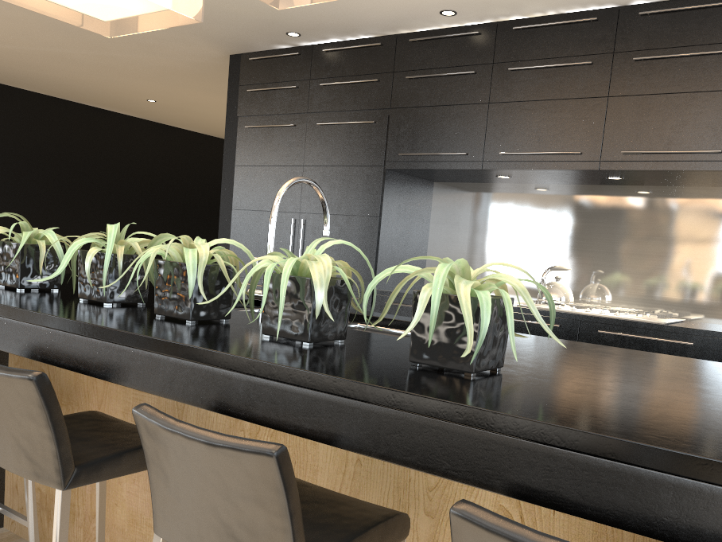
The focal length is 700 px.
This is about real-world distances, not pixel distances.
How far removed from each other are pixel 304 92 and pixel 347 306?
3900mm

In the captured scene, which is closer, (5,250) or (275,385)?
(275,385)

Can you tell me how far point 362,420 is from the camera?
114 centimetres

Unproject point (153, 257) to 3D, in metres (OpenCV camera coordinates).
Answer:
(-0.51, -0.03, 1.72)

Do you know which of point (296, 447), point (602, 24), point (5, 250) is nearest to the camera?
point (296, 447)

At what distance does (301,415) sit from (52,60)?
626cm

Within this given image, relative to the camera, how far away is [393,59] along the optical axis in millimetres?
4819

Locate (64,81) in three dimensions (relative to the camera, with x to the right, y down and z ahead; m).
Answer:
(-3.03, -1.92, 7.32)

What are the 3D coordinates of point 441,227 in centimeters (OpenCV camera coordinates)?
(61, -32, 535)

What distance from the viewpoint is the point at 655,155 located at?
3.86 metres

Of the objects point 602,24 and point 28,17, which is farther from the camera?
point 28,17

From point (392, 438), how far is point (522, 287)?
0.40 meters

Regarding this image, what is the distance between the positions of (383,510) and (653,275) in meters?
3.57

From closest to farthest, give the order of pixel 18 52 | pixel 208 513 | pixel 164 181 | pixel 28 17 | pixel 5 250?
1. pixel 208 513
2. pixel 5 250
3. pixel 28 17
4. pixel 18 52
5. pixel 164 181

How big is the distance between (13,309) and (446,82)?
3.42 meters

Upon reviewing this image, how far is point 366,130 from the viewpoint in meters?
4.93

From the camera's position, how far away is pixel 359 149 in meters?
4.96

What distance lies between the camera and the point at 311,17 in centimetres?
466

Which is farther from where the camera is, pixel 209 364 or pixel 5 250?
pixel 5 250

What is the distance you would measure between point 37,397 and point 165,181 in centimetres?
843

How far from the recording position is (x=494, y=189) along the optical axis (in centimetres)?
512

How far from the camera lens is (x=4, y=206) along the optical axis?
7782 mm

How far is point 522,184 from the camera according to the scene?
4999 mm
